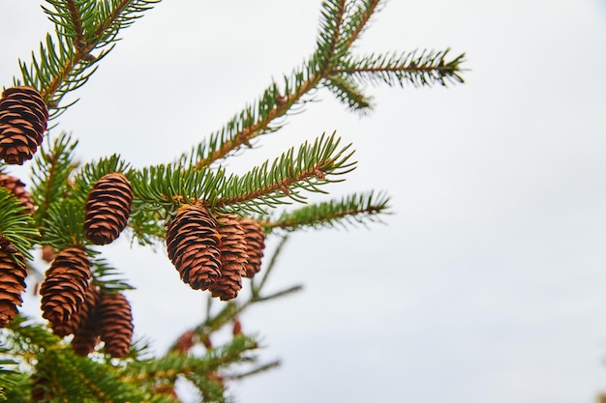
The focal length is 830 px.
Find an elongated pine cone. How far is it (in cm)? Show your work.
Position in the image: (195, 246)
Opposite edges: (187, 205), (202, 289)
Span in the image = sqrt((202 - 187)**2 + (289 - 205)**2) = 85 px
Physical span ~ 5.2 cm
Distance from the camera = focal length * physical span / span in the image = 830 * 5.2 / 85 = 50.8 cm
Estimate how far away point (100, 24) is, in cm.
54.7
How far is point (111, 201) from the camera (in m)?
0.545
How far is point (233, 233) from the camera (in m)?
0.527
